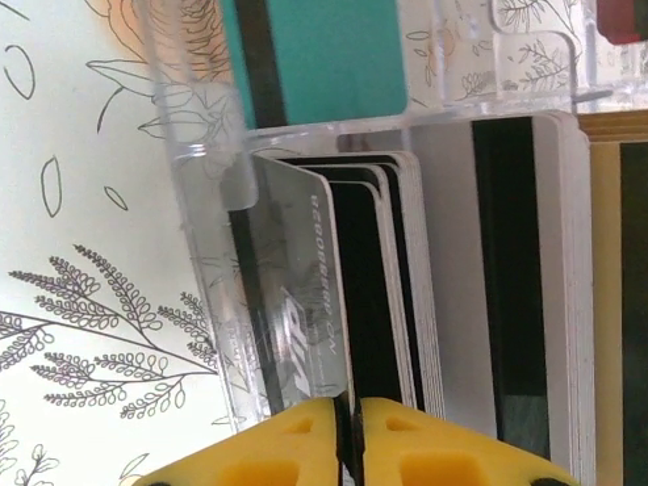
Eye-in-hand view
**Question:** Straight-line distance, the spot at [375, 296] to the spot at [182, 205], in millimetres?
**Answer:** roughly 64 millimetres

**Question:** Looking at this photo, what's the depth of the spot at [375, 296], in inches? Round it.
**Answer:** roughly 4 inches

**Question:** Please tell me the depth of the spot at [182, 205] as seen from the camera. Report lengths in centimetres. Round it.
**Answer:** roughly 13 centimetres

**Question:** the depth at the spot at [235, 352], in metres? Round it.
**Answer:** roughly 0.15 metres

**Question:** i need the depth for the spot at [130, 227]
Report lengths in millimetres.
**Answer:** roughly 126 millimetres

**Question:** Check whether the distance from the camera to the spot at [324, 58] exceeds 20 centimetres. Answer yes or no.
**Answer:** no

